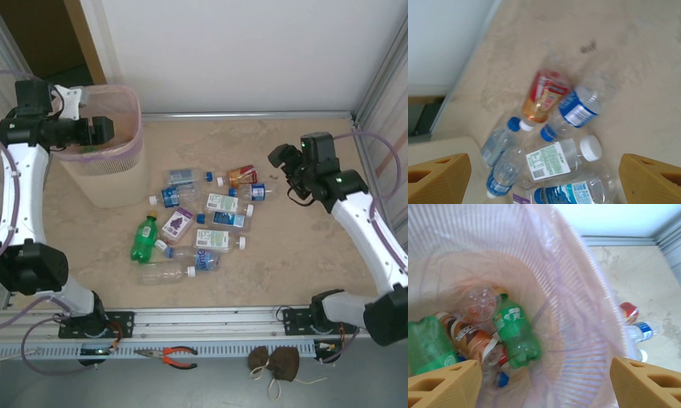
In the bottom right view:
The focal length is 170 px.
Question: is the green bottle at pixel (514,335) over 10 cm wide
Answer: No

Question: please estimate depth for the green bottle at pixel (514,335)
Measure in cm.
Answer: 28.7 cm

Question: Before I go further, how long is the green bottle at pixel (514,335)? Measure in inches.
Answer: 5.8 in

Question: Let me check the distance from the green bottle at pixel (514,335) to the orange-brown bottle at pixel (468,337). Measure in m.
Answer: 0.084 m

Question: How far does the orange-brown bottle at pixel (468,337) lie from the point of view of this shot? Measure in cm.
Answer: 29.5 cm

